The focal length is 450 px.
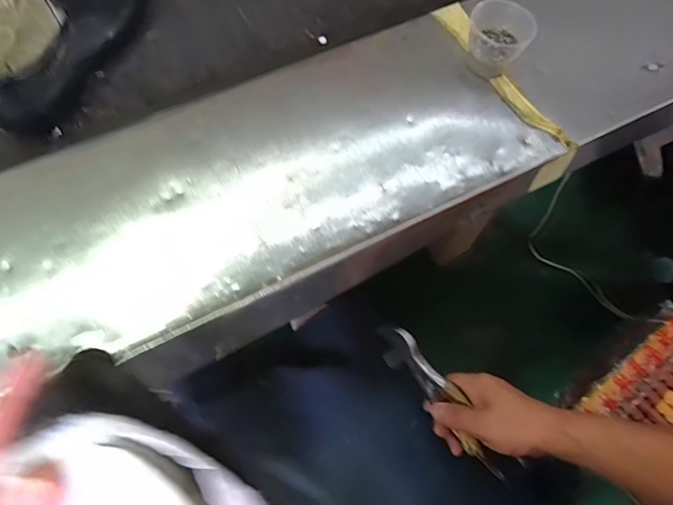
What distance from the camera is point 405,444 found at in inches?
19.17

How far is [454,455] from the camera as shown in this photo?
1.514 ft

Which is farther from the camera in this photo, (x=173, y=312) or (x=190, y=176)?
(x=190, y=176)

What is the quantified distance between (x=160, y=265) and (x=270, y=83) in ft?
0.78

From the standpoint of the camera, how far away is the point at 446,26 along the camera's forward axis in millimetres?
514

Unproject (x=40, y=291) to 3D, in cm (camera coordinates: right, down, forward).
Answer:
(-25.1, 3.3, 37.8)

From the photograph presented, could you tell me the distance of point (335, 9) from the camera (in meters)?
0.57

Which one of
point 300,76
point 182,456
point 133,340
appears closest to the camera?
point 182,456

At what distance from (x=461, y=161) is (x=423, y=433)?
0.955 feet

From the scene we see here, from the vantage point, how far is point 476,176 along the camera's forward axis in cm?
43.5

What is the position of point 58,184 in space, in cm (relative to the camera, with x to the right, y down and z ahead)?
(-26.0, -6.3, 42.3)

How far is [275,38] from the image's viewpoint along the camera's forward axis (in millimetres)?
559

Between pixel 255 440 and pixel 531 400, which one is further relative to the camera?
pixel 255 440

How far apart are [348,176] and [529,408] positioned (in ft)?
0.92

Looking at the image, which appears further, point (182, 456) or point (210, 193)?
point (210, 193)

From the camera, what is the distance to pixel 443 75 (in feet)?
1.60

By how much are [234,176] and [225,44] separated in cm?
22.1

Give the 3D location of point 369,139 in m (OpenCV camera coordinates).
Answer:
(0.032, -0.111, 0.450)

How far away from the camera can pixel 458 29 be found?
50.6 cm

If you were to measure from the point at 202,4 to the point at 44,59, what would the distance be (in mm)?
213

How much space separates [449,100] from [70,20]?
1.327 ft

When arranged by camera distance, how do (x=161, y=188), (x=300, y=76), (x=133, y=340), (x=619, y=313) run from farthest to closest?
1. (x=619, y=313)
2. (x=300, y=76)
3. (x=161, y=188)
4. (x=133, y=340)

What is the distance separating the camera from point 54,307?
373 mm
